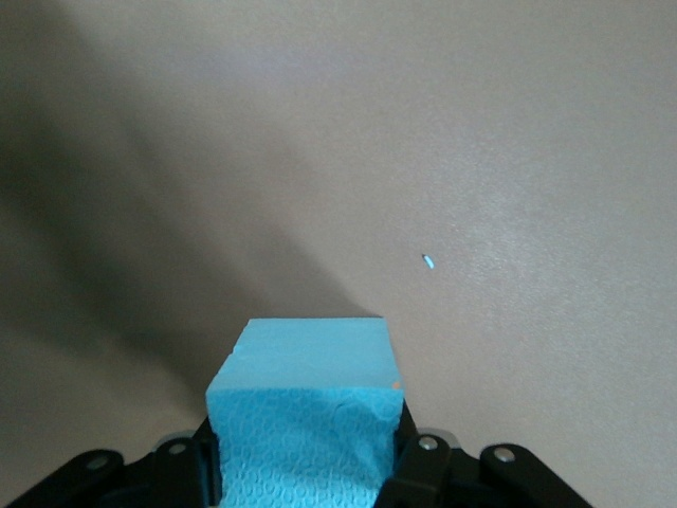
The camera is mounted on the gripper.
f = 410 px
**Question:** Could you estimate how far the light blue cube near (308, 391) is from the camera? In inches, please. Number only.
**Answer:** 5

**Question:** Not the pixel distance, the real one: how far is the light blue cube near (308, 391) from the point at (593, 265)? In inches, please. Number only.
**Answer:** 5

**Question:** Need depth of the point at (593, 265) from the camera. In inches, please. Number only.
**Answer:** 7

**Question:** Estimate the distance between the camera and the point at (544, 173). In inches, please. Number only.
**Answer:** 7

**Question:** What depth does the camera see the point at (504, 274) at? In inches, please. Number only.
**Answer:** 7

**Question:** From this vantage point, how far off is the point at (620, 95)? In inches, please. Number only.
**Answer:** 6

